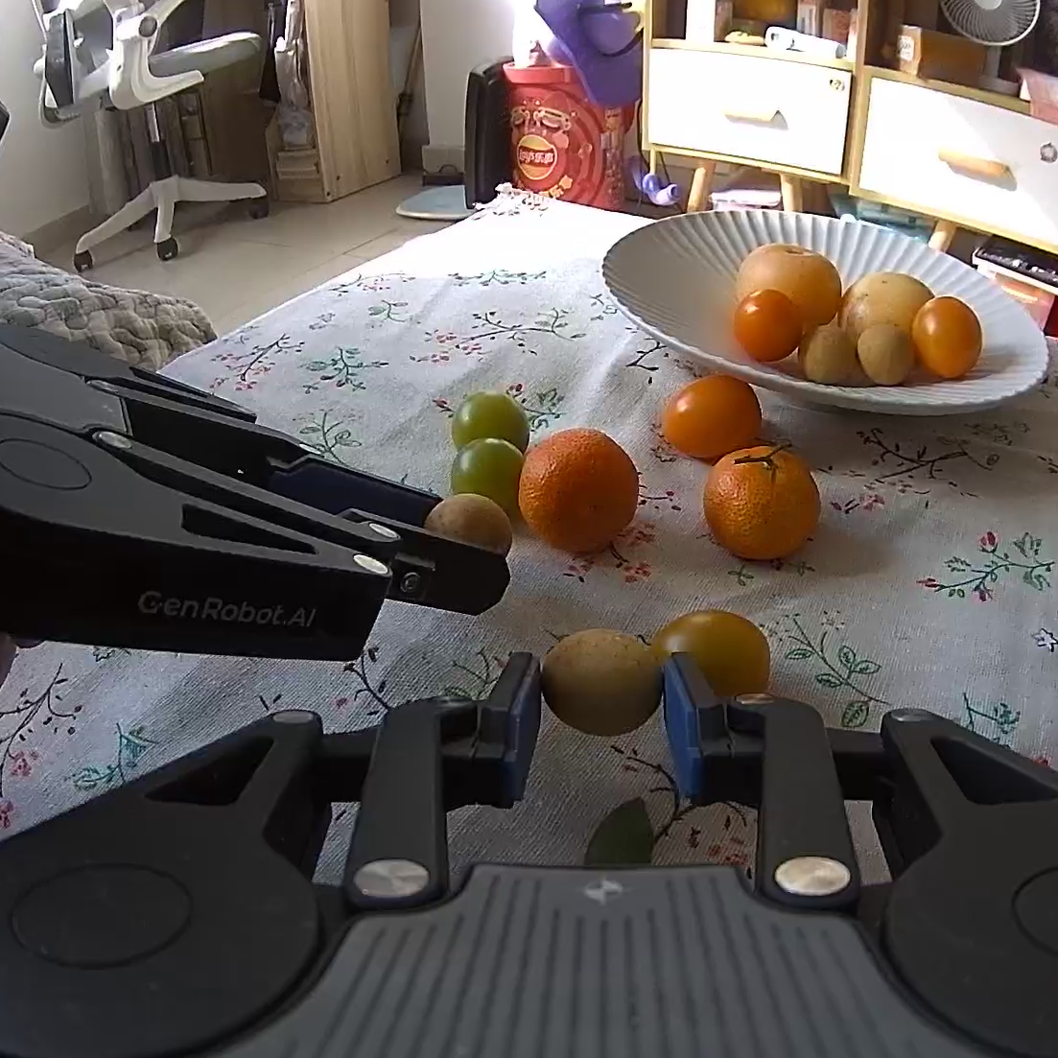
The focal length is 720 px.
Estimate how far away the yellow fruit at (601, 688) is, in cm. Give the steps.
Real size ≈ 2.1 cm
Edges: (601, 629), (601, 736)
Size in the image = 736 - 629 = 107 px
Depth = focal length * real size / size in the image = 720 * 2.1 / 107 = 14.1 cm
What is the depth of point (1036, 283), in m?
0.959
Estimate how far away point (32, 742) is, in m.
0.153
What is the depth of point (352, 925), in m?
0.049
